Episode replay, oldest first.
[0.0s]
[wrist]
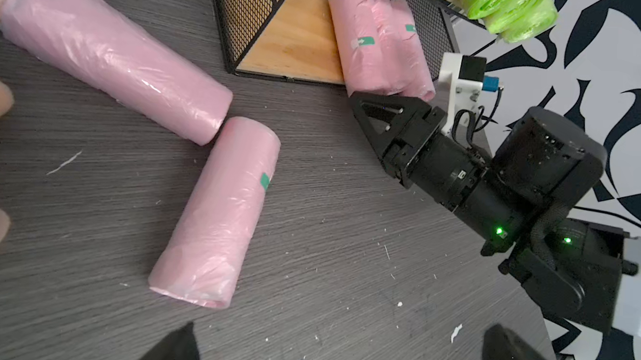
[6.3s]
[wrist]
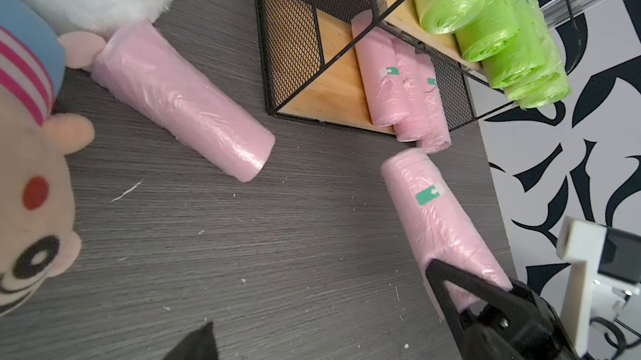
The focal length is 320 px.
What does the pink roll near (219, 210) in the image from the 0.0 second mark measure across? 5.2 cm.
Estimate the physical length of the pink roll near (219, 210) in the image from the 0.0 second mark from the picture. 13.4 cm.
